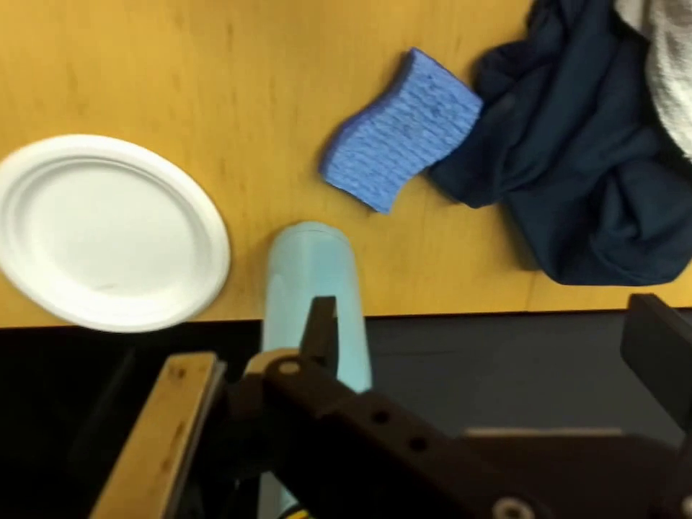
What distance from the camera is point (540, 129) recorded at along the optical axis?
0.353 metres

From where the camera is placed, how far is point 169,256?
436 millimetres

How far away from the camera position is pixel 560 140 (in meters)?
0.361

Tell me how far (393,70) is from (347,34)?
38mm

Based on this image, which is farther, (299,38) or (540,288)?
(540,288)

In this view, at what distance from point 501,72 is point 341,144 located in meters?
0.122

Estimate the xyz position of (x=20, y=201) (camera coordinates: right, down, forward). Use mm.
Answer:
(-231, -41, 400)

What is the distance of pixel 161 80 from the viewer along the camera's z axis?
0.362 meters

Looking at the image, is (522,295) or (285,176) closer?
(285,176)

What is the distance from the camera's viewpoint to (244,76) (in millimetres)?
362

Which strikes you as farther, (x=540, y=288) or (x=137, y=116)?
(x=540, y=288)

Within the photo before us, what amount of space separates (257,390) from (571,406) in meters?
0.498

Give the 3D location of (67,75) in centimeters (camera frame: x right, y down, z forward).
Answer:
(-17.8, -11.9, 35.9)

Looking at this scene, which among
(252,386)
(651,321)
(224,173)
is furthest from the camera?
(224,173)

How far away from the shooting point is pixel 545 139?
0.358 m

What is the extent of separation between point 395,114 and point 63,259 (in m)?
0.282

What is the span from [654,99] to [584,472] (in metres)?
0.326

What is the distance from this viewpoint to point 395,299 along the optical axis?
0.472 m

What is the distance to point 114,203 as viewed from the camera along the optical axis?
1.340 feet

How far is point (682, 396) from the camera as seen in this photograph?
12.1 centimetres

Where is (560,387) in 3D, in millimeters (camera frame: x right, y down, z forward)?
(216, 129, 517)

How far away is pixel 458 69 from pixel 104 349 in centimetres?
38.0

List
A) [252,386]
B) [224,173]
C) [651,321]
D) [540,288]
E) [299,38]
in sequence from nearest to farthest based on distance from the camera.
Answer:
[252,386], [651,321], [299,38], [224,173], [540,288]
